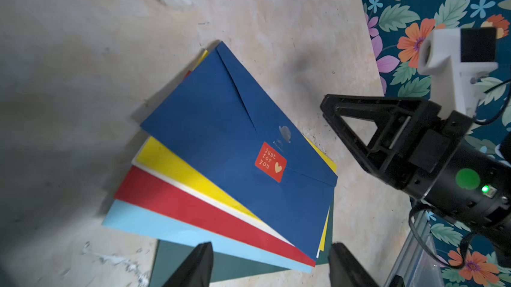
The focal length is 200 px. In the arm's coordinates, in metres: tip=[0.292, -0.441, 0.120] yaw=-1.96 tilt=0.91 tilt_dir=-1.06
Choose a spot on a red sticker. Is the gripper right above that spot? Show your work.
Red sticker: at (270, 162)
Spot straight below the gripper: (205, 222)
Error right in the image ~ 0.064 m
Error up in the image ~ 0.050 m
Image right, in the arm's axes = (cos(yaw), sin(yaw)) = (cos(-1.96), sin(-1.96)) = (-0.379, -0.925)
Image up, in the arm's axes = (-sin(yaw), cos(yaw)) = (0.925, -0.379)
Move = error right * image right + error up * image up = 0.064 * (-0.379, -0.925) + 0.050 * (0.925, -0.379) = (0.022, -0.078) m
Target = tip + move = (0.292, -0.441) + (0.022, -0.078) = (0.314, -0.519) m
Distance to move = sqrt(0.022**2 + (-0.078)**2) = 0.081 m
Lined up (within 0.02 m)? 0.081 >= 0.02, so no
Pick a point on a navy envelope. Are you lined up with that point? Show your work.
Navy envelope: at (214, 122)
Spot straight below the gripper: (205, 222)
Error right in the image ~ 0.001 m
Error up in the image ~ 0.079 m
Image right, in the arm's axes = (cos(yaw), sin(yaw)) = (cos(-1.96), sin(-1.96)) = (-0.379, -0.925)
Image up, in the arm's axes = (-sin(yaw), cos(yaw)) = (0.925, -0.379)
Move = error right * image right + error up * image up = 0.001 * (-0.379, -0.925) + 0.079 * (0.925, -0.379) = (0.073, -0.031) m
Target = tip + move = (0.292, -0.441) + (0.073, -0.031) = (0.365, -0.472) m
Distance to move = sqrt(0.073**2 + (-0.031)**2) = 0.079 m
Lined up (within 0.02 m)? 0.079 >= 0.02, so no
